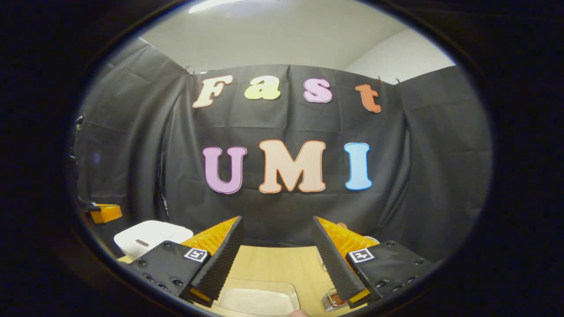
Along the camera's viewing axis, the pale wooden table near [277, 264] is 45.2 cm out.
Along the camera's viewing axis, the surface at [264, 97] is 80.8 cm out.
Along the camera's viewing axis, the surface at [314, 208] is 73.5 cm out.
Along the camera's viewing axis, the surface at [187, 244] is 7.3 cm out.
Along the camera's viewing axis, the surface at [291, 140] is 77.5 cm out.
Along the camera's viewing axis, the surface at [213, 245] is 8.2 cm out.
